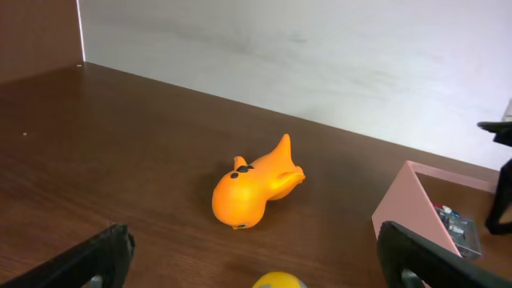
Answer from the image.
Is the orange toy at pixel (255, 186) within a radius of 390 millimeters around the gripper fingertips? Answer yes or no.
Yes

